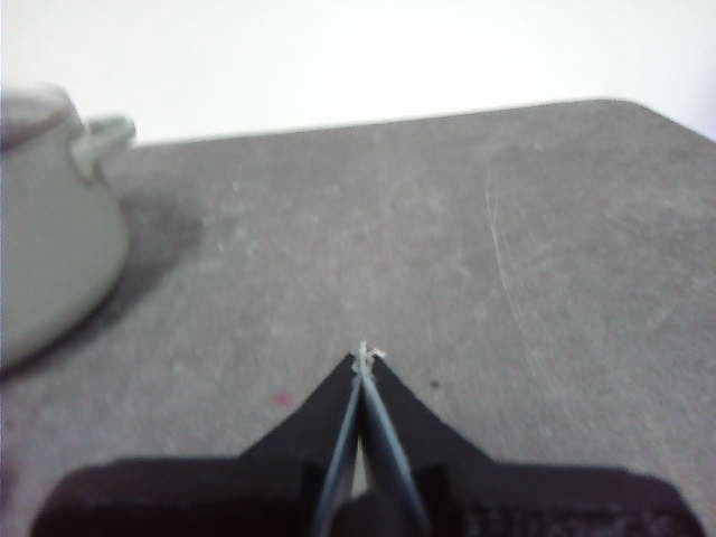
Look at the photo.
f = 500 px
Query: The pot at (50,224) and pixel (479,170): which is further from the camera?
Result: pixel (479,170)
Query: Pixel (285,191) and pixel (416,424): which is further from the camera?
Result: pixel (285,191)
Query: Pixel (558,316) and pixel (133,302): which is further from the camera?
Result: pixel (133,302)
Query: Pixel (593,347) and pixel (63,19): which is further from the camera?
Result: pixel (63,19)
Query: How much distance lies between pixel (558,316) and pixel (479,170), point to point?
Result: approximately 25.9 centimeters
